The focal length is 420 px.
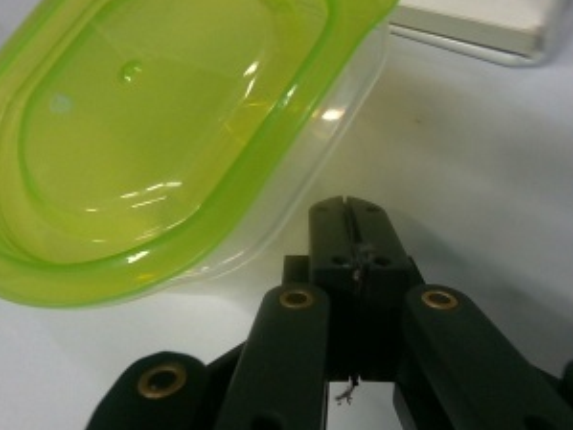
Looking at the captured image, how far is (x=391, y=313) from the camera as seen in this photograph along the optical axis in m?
0.08

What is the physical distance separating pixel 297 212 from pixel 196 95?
74mm

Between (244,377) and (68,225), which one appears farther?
(68,225)

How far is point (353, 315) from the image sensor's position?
3.04 inches

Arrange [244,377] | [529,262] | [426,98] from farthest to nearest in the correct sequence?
[426,98]
[529,262]
[244,377]

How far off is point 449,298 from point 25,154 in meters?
0.18

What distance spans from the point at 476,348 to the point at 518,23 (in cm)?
10.0

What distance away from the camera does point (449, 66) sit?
0.439 feet

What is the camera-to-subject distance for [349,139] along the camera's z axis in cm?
12.9

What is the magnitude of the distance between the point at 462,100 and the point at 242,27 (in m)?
0.09

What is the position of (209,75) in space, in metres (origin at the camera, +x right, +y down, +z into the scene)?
(-0.030, -0.055, 0.165)

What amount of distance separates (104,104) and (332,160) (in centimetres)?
10.9

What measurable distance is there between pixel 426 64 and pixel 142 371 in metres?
0.13

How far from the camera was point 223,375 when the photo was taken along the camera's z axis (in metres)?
0.07

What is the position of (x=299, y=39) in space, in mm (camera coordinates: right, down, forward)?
(5, -63, 149)

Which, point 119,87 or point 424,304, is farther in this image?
point 119,87

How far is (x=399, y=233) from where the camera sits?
11.9 centimetres

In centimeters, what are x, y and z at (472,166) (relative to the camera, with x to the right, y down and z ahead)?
(5.4, -1.4, 11.9)

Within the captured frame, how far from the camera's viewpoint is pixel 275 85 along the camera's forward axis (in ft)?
0.48

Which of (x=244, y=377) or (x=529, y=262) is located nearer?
(x=244, y=377)

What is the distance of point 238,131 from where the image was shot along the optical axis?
0.14 m

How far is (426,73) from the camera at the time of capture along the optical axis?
136 mm

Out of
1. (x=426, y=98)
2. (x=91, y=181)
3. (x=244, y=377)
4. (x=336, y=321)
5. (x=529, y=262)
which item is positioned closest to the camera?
(x=244, y=377)
